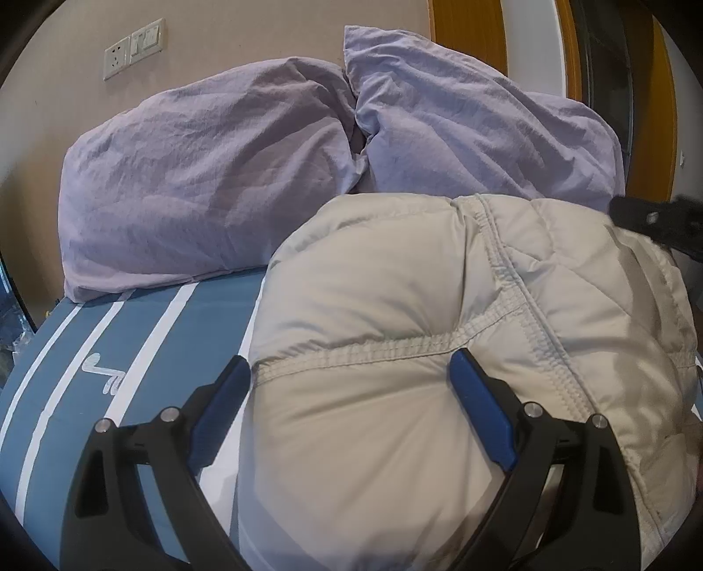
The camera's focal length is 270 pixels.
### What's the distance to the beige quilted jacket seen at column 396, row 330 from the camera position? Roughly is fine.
0.12 m

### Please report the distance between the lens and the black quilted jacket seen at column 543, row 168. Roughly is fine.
no black quilted jacket in this image

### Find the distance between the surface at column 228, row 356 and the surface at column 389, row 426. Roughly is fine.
0.20 m

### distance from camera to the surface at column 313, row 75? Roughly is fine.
0.31 m

